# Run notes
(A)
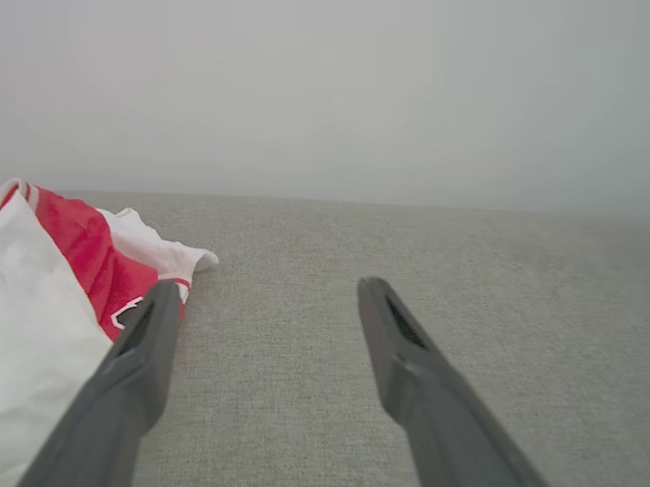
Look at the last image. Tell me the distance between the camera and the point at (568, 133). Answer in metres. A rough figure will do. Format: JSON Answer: {"result_m": 0.63}
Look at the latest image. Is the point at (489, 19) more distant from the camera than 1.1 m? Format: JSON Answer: {"result": false}
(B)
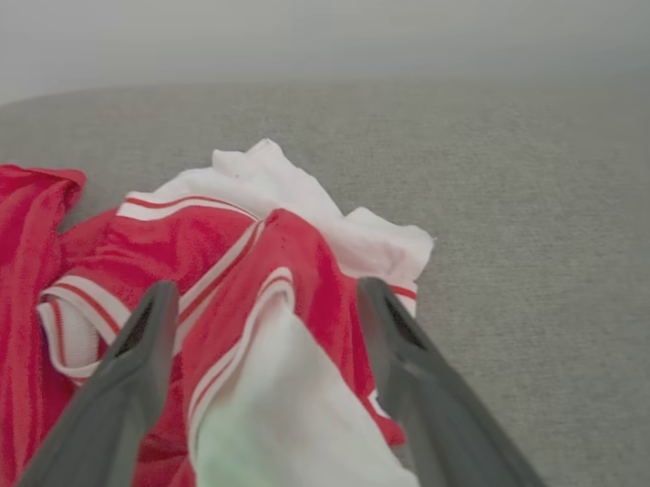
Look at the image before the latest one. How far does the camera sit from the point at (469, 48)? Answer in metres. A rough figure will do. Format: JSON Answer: {"result_m": 0.54}
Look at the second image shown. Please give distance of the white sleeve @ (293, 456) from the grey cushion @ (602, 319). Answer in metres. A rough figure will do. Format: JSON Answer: {"result_m": 0.20}
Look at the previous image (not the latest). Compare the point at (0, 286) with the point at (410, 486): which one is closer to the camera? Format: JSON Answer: {"result": "point at (0, 286)"}
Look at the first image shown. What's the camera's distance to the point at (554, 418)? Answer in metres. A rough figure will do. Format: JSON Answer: {"result_m": 0.26}
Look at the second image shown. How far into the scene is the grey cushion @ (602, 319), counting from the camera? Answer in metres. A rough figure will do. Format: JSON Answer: {"result_m": 0.26}
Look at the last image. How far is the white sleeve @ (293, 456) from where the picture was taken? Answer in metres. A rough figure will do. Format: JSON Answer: {"result_m": 0.14}
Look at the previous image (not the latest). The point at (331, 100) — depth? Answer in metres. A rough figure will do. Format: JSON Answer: {"result_m": 0.55}
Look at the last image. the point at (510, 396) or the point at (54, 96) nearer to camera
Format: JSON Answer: {"result": "point at (510, 396)"}
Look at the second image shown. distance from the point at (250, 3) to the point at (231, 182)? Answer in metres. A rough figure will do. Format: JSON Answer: {"result_m": 0.24}
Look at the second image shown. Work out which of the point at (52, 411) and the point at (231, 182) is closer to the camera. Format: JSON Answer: {"result": "point at (52, 411)"}
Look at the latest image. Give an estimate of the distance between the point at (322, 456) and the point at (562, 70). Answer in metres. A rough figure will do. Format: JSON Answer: {"result_m": 0.52}
